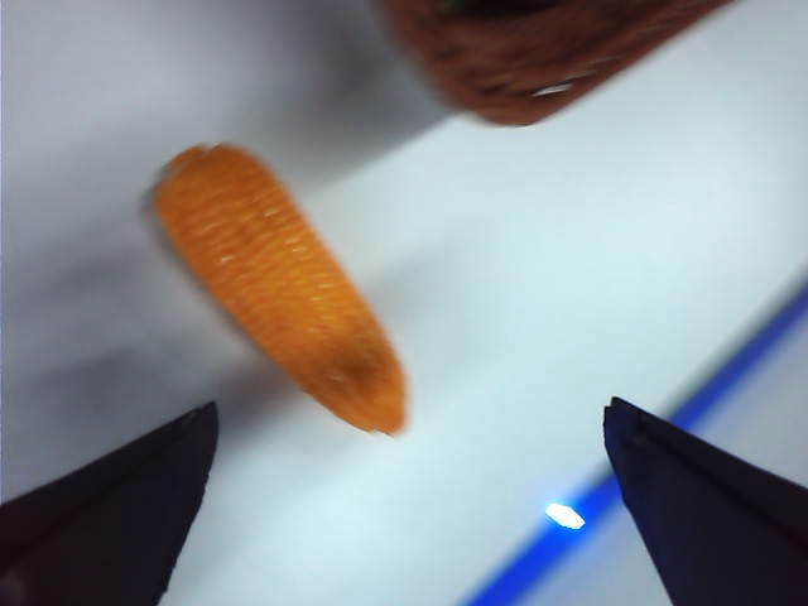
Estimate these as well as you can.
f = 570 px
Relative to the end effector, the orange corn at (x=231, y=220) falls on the left.
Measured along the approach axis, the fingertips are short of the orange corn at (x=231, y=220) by 84 millimeters.
